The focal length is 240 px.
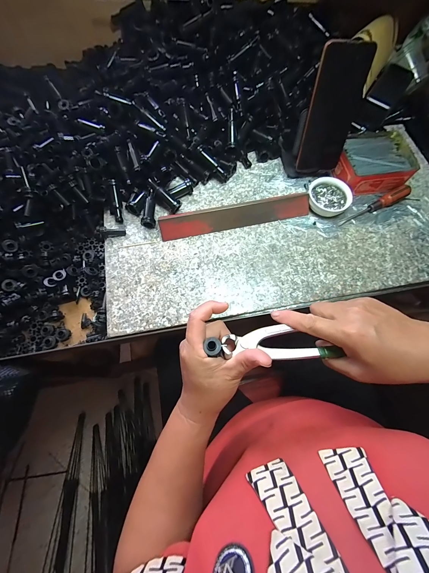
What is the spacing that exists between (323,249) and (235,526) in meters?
0.38

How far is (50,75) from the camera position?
0.48m

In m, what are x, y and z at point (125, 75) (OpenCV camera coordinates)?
(-0.165, -0.391, 0.440)

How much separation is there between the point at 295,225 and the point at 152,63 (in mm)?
385

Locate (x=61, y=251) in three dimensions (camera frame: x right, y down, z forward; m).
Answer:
(-0.250, -0.058, 0.389)

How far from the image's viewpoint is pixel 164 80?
0.43m

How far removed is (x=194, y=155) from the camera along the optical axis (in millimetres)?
422

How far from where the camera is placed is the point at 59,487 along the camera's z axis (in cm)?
95.0

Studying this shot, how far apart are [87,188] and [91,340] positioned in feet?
0.82

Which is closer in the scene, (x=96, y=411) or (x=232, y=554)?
(x=232, y=554)

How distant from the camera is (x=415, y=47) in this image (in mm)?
518

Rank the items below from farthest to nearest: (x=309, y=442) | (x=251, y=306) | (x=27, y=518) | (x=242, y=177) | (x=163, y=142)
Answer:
(x=27, y=518) > (x=242, y=177) > (x=163, y=142) > (x=251, y=306) > (x=309, y=442)

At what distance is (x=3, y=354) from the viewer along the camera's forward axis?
0.35 metres

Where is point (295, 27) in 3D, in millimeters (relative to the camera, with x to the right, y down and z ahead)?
(159, -509, 465)

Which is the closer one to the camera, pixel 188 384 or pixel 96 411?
pixel 188 384

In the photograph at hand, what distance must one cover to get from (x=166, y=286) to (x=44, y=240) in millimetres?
220

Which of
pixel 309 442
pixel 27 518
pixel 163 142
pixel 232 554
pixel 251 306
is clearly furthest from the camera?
pixel 27 518

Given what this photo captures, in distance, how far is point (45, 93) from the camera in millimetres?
478

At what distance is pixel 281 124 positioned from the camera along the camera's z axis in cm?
47.2

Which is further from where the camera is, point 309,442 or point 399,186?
point 399,186

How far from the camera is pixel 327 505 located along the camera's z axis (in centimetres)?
19.4

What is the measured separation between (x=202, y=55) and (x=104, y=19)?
0.794 feet

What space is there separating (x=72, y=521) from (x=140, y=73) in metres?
1.44
